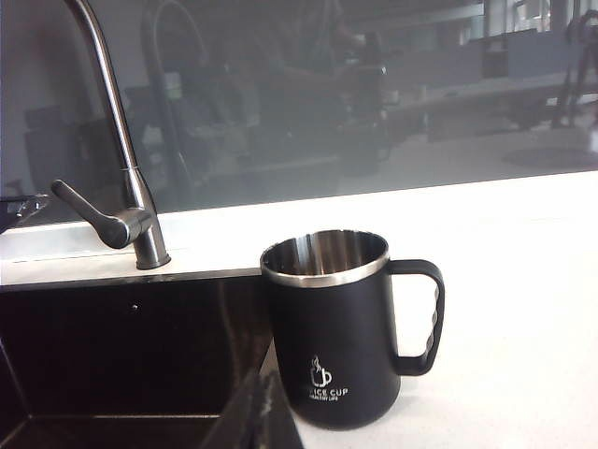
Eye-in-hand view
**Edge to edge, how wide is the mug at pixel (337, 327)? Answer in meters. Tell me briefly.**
Edge to edge, the mug at pixel (337, 327) spans 0.108 m.

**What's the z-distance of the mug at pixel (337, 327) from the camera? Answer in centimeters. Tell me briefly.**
The mug at pixel (337, 327) sits 24.6 cm from the camera.

